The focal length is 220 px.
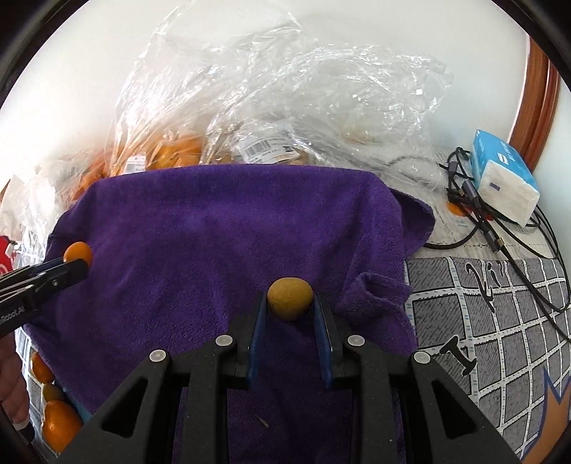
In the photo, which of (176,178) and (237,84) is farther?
(237,84)

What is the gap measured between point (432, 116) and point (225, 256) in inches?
13.33

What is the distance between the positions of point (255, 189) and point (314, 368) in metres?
0.14

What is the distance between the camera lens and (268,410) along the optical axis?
9.2 cm

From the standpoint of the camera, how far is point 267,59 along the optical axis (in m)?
0.18

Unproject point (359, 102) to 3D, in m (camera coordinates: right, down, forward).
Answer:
(0.075, -0.150, 0.192)

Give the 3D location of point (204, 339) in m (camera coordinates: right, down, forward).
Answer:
(-0.051, 0.058, 0.118)

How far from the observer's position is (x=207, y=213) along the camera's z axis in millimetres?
180

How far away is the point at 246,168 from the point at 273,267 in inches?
3.28

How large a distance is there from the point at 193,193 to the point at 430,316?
213mm

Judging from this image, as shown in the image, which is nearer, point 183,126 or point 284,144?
point 284,144

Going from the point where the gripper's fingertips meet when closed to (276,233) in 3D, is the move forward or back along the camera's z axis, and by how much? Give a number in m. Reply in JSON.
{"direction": "forward", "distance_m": 0.034}

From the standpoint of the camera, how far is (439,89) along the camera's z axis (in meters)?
0.16

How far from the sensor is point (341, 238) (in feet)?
0.50

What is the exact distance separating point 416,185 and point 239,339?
0.21 m

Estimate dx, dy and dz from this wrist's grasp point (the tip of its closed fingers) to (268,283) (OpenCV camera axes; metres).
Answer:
(-0.014, -0.010, 0.010)

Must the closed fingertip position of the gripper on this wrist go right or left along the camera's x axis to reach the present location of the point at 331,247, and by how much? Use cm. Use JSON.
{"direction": "right", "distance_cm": 2.8}

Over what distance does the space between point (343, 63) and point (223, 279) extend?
215 millimetres

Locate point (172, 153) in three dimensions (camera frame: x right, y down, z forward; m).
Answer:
(-0.137, -0.104, 0.215)

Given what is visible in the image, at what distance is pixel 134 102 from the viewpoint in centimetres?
20.0

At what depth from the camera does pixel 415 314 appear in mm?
121

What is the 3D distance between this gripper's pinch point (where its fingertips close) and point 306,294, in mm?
19

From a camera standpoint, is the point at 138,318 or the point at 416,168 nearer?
the point at 138,318

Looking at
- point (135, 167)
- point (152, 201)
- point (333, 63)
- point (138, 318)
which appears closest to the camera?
point (138, 318)

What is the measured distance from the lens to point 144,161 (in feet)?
0.68

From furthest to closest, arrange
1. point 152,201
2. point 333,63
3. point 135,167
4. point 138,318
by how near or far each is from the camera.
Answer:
point 135,167 > point 152,201 > point 333,63 > point 138,318

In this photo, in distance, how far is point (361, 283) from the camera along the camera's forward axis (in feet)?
0.32
